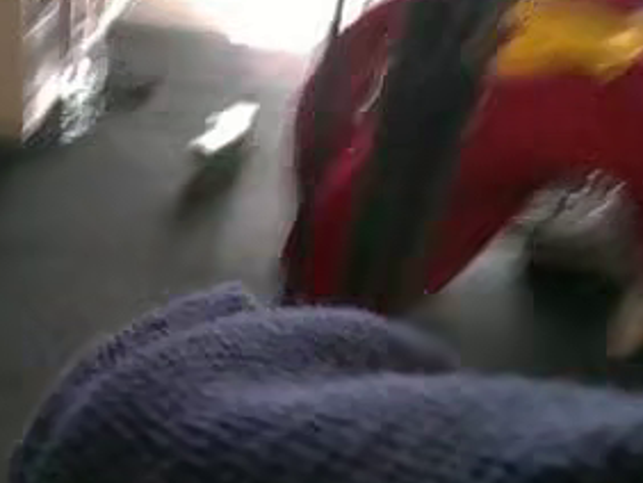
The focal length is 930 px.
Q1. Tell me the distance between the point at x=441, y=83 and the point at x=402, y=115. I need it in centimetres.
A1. about 1.5 centimetres

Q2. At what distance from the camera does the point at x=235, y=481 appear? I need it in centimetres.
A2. about 7.5 centimetres

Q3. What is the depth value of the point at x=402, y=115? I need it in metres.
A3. about 0.303 metres

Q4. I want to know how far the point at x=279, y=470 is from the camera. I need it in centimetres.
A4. about 7.5 centimetres

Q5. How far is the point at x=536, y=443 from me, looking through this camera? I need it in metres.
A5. about 0.075 metres

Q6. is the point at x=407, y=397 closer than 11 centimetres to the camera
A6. yep

